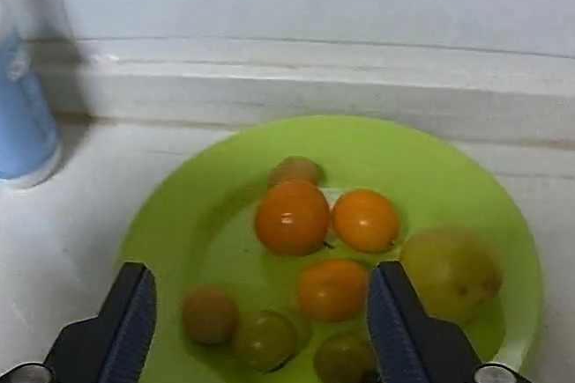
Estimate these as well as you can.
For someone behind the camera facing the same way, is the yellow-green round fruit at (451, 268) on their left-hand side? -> no
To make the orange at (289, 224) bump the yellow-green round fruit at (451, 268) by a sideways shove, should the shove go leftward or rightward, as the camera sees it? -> rightward
